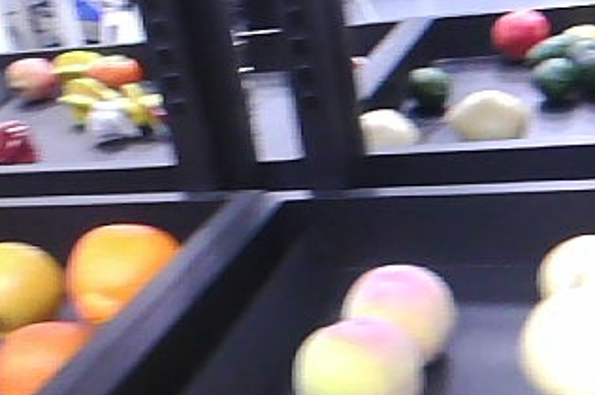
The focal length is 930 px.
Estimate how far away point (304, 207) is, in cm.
84.6
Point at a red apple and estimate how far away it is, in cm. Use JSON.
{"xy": [522, 29], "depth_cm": 144.9}
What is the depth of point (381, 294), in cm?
66.3
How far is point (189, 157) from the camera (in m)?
0.901
